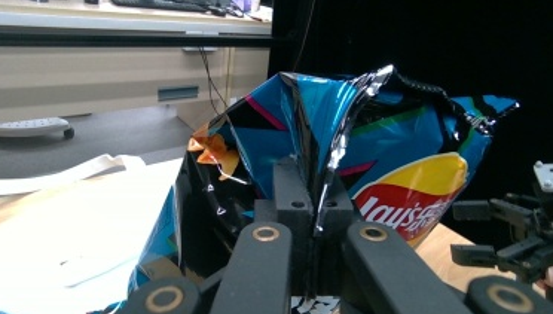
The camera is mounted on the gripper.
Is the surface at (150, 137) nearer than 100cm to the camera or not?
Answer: no
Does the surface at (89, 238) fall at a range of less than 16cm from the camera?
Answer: no
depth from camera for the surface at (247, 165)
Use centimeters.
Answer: roughly 13.4cm
